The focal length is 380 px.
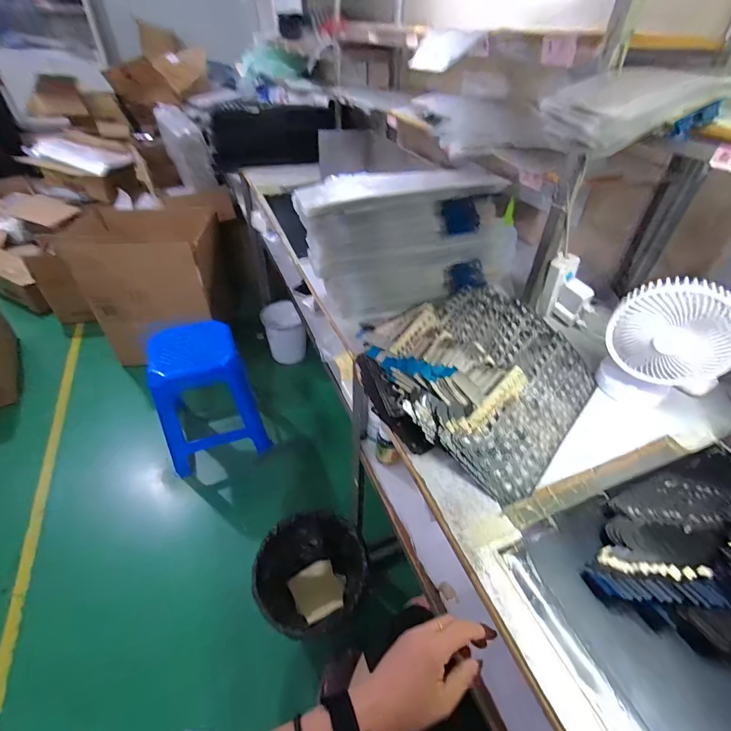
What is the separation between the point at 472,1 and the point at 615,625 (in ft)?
4.930

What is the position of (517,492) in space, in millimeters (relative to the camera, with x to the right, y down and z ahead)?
(191, 161, 483)

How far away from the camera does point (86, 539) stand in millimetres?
1284

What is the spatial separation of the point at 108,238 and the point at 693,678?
2.066 metres

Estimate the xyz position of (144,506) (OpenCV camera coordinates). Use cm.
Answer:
(-84.2, 53.8, 145.5)

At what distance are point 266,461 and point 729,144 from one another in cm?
144.7

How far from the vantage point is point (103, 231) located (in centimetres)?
164.8

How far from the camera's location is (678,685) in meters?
0.345

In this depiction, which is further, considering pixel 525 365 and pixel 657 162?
pixel 657 162

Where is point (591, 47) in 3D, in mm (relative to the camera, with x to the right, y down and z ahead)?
(322, -453, 544)

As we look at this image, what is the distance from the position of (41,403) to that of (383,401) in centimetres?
189.4

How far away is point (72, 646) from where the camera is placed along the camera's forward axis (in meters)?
1.076

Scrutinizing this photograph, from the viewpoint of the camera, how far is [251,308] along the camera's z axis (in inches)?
78.05

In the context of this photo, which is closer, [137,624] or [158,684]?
[158,684]

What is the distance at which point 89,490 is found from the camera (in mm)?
1398

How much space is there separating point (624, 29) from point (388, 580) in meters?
1.265

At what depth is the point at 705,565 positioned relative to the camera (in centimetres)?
38.5

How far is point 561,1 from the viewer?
2.910 ft

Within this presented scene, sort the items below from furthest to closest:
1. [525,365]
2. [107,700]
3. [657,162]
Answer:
[107,700], [657,162], [525,365]

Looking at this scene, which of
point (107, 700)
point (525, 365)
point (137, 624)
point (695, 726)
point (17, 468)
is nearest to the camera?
point (695, 726)

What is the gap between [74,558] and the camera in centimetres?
123.2

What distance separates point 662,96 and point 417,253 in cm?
39.3

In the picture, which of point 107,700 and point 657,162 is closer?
point 657,162
